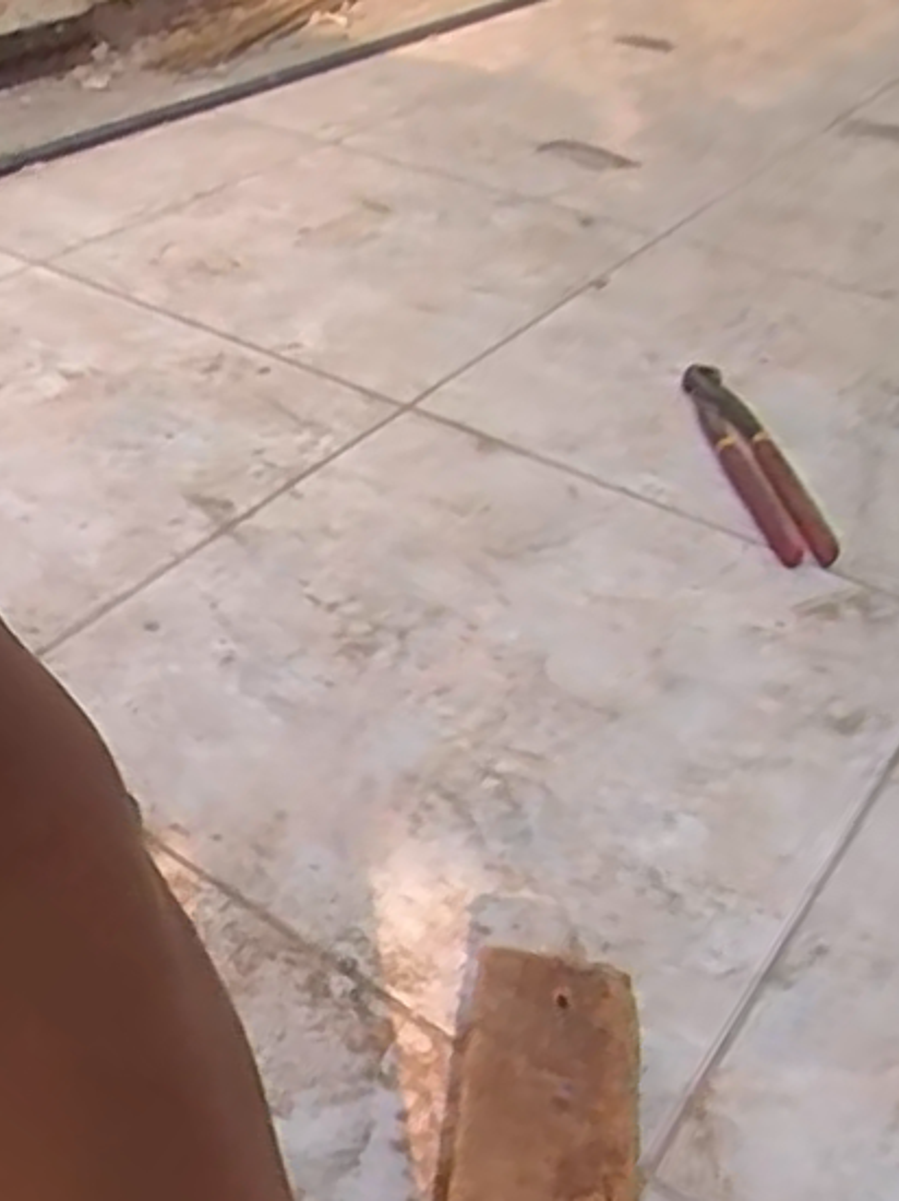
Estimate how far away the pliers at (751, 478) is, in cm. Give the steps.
Opposite edges: (693, 364), (823, 568)
Physical size across the line of sight ≈ 16.2 cm
Size in pixels = √((823 - 693)² + (568 - 364)²) = 242 px
Focal length ≈ 1240 px
Depth = focal length × physical size / size in pixels = 1240 × 16.2 / 242 = 83.0 cm
